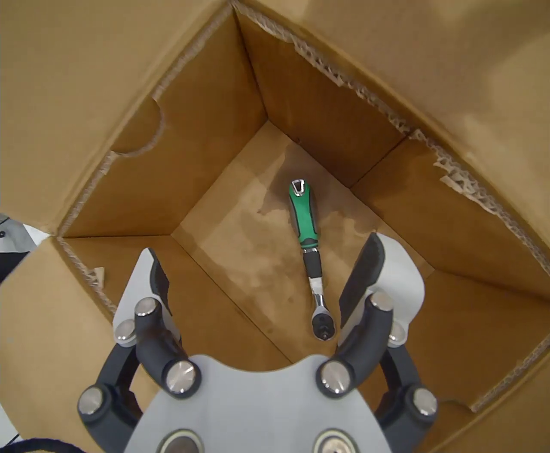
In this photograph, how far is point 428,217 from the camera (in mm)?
169

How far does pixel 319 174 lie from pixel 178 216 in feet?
0.663

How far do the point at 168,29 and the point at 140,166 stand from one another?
0.106 meters

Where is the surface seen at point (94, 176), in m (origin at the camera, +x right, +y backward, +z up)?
(-0.137, -0.153, 0.040)

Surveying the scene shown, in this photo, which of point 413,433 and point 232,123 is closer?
point 413,433

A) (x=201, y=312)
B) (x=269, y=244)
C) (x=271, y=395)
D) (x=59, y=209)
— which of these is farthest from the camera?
(x=269, y=244)

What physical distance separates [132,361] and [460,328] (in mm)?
231

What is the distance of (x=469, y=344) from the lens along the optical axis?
0.486 ft

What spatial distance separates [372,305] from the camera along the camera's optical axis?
0.071 m

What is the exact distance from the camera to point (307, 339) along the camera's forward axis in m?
0.275

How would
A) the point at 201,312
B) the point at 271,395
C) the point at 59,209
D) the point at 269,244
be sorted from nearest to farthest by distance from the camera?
the point at 271,395, the point at 59,209, the point at 201,312, the point at 269,244

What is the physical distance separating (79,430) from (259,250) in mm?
225

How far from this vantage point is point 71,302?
5.83 inches

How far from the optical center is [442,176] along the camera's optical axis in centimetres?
12.0

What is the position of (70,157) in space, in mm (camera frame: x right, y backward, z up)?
(-146, -140, 52)

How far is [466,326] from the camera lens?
0.161m

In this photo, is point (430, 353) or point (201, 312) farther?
point (201, 312)

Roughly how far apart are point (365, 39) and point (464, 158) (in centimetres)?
8.2

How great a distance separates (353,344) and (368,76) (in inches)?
5.16

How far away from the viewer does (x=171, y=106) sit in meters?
0.158

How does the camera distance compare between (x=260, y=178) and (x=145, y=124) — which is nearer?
(x=145, y=124)

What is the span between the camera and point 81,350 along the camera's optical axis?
14.2cm

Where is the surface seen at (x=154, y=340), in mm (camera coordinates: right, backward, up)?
(-41, -71, -39)
